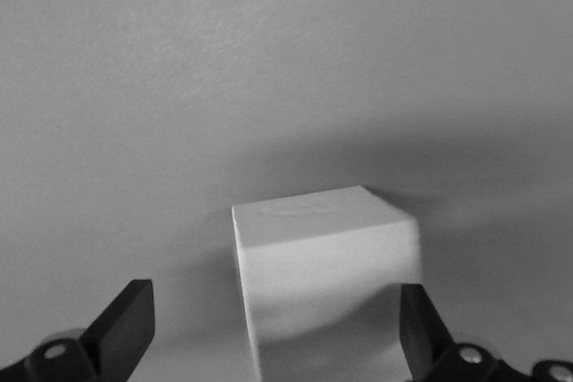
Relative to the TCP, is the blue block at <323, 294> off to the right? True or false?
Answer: True
